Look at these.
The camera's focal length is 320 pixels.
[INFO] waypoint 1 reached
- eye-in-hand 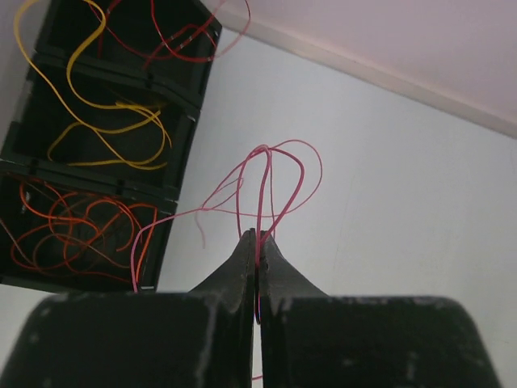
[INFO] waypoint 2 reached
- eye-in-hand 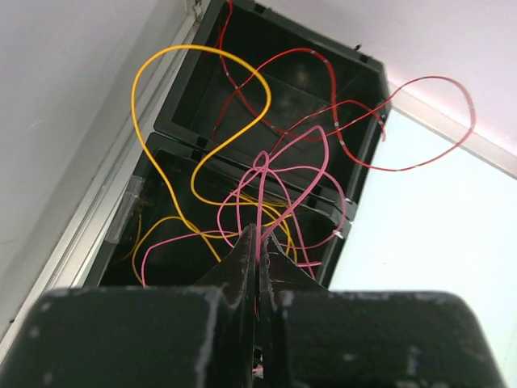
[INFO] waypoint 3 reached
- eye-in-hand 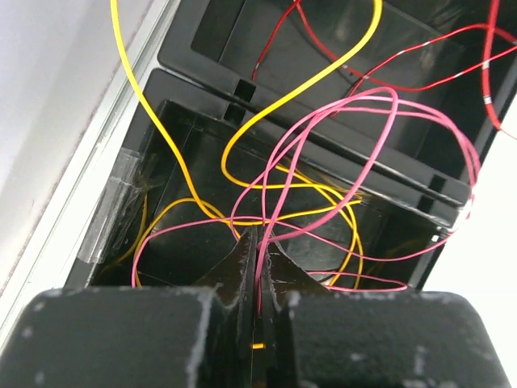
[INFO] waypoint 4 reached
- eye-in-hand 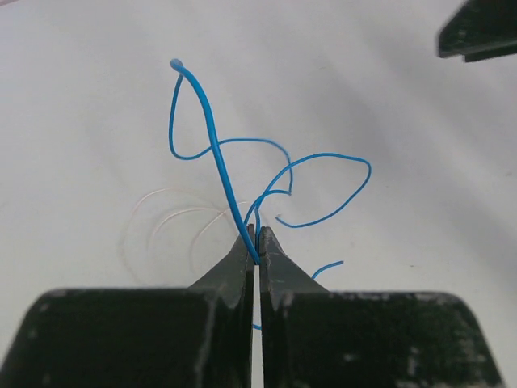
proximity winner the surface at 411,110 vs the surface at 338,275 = the surface at 338,275
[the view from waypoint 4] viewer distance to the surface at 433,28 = 43 cm
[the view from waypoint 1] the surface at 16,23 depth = 38 cm
